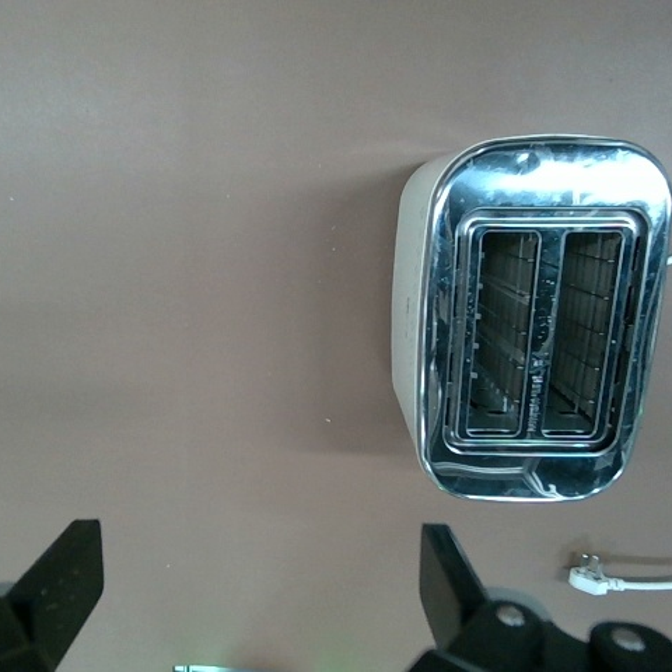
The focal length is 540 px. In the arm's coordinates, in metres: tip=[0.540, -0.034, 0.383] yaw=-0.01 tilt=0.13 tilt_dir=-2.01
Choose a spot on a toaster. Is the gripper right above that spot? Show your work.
Toaster: at (536, 357)
Where the gripper would land: (307, 309)
Offset right in the picture ≈ 0.159 m
Offset up in the picture ≈ -0.001 m
Picture right, in the arm's axes = (cos(yaw), sin(yaw)) = (cos(-0.01), sin(-0.01)) = (1.000, -0.010)
Picture up, in the arm's axes = (-sin(yaw), cos(yaw)) = (0.010, 1.000)
Move = offset right × picture right + offset up × picture up = 0.159 × (1.000, -0.010) + (-0.001) × (0.010, 1.000) = (0.159, -0.003) m
New position = tip + move = (0.540, -0.034) + (0.159, -0.003) = (0.699, -0.037) m
Length of the move = √(0.159² + (-0.003)²) = 0.159 m
Lined up (within 0.02 m)? 0.159 ≥ 0.02, so no
